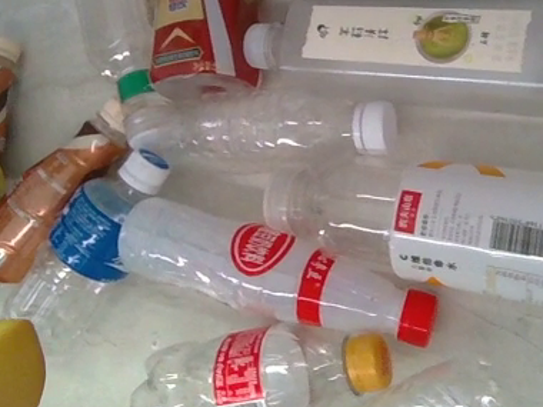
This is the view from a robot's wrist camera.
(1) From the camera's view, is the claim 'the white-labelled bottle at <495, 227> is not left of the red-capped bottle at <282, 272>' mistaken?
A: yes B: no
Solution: B
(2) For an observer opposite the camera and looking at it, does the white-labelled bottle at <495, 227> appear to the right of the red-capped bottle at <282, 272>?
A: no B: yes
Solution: A
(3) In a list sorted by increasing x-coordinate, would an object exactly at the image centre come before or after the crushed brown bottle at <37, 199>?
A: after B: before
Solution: A
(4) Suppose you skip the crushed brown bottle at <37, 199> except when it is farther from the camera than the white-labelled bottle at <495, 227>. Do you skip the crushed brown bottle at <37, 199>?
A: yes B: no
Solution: B
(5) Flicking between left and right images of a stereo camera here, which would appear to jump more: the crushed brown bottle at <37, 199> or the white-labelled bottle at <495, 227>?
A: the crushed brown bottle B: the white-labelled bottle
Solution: B
